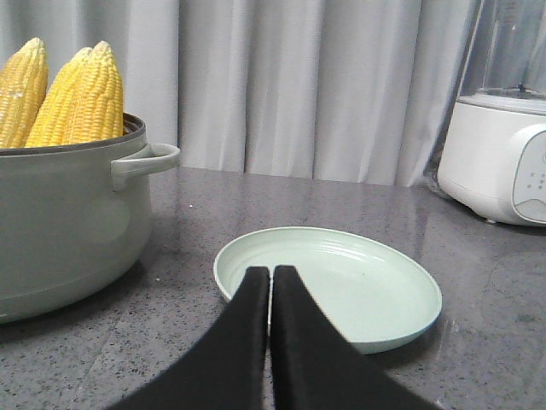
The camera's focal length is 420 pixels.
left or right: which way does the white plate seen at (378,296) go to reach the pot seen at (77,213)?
left
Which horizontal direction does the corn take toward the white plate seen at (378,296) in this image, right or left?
right
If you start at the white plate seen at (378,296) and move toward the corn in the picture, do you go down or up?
up
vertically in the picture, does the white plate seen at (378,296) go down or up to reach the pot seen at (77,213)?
up
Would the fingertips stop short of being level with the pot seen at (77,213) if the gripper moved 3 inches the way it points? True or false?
true
